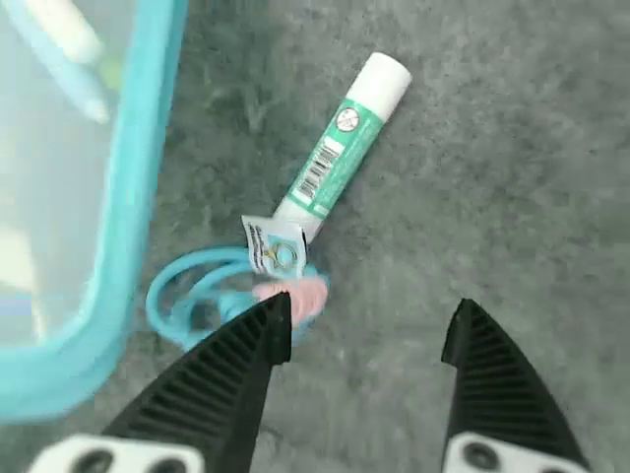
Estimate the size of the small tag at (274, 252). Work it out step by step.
Physical size ~ 2.6 cm
Edges: (274, 220), (274, 276)
Size in the image = 276 - 220 = 56 px
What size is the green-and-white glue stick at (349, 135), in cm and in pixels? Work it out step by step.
Physical size ~ 7.9 cm
Edges: (296, 222), (395, 61)
Size in the image = sqrt((395 - 296)**2 + (222 - 61)**2) = 189 px
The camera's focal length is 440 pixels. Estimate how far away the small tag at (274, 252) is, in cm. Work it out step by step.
Depth = focal length * physical size / size in the image = 440 * 2.6 / 56 = 20.4 cm
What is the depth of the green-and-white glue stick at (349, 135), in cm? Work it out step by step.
Depth = focal length * physical size / size in the image = 440 * 7.9 / 189 = 18.4 cm
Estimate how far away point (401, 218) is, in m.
0.209
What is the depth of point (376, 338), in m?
0.214
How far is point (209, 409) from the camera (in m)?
0.089
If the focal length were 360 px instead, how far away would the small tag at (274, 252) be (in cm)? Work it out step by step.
Depth = focal length * physical size / size in the image = 360 * 2.6 / 56 = 16.7 cm
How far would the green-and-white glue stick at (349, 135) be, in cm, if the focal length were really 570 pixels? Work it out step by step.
Depth = focal length * physical size / size in the image = 570 * 7.9 / 189 = 23.8 cm
